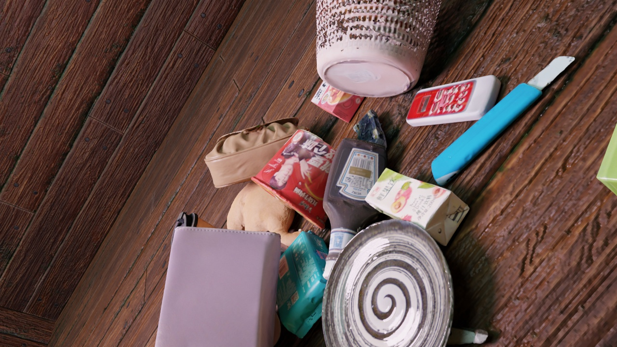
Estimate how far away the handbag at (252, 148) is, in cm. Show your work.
Opposite edges: (205, 157), (296, 130)
Real size ≈ 18.3 cm
Apparent size = √((296 - 205)² + (157 - 130)²) = 95 px
Focal length ≈ 440 px
Depth = focal length · real size / apparent size = 440 · 18.3 / 95 = 84.8 cm
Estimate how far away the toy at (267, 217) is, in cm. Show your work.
Opposite edges: (230, 207), (300, 231)
Real size ≈ 13.7 cm
Apparent size = √((300 - 230)² + (231 - 207)²) = 74 px
Depth = focal length · real size / apparent size = 440 · 13.7 / 74 = 81.5 cm
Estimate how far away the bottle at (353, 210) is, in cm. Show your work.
Opposite edges: (351, 138), (327, 279)
Real size ≈ 19.0 cm
Apparent size = √((351 - 327)² + (279 - 138)²) = 143 px
Depth = focal length · real size / apparent size = 440 · 19.0 / 143 = 58.5 cm
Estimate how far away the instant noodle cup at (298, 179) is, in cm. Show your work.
Opposite edges: (252, 177), (324, 228)
Real size ≈ 13.8 cm
Apparent size = √((324 - 252)² + (228 - 177)²) = 88 px
Depth = focal length · real size / apparent size = 440 · 13.8 / 88 = 69.0 cm
